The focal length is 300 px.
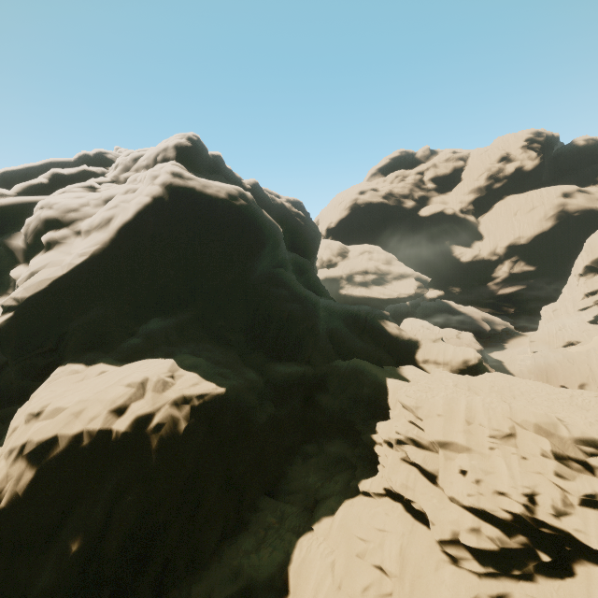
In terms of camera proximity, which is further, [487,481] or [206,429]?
[206,429]

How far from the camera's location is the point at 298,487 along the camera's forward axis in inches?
595

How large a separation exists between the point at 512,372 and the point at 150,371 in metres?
58.7

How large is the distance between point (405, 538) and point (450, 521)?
5.85 feet

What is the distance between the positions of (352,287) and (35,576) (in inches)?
2898

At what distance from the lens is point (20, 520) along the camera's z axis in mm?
10273

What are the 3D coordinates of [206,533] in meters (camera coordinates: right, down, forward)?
(-3.71, 9.34, 11.93)

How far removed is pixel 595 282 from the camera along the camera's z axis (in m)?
54.5

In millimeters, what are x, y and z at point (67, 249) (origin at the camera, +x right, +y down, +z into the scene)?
(-17064, -3689, 22062)

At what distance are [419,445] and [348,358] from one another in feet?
55.2

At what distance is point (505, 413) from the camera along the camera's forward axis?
542 inches

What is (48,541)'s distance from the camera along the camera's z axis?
10.2 metres

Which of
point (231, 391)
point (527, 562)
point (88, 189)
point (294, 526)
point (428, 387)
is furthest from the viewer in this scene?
point (88, 189)

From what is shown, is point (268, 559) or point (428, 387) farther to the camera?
point (428, 387)

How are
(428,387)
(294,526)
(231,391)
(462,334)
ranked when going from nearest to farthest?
(294,526) < (231,391) < (428,387) < (462,334)

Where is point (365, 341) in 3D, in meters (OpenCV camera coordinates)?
(7.81, 4.97, 34.94)

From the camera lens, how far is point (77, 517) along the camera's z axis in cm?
1037

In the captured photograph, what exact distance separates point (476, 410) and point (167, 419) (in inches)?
557

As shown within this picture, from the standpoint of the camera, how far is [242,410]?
15.9 m

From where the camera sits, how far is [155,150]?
35.0 metres

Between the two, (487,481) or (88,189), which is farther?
(88,189)

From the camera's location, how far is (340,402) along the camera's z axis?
20.3m

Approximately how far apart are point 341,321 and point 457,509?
25.0 metres
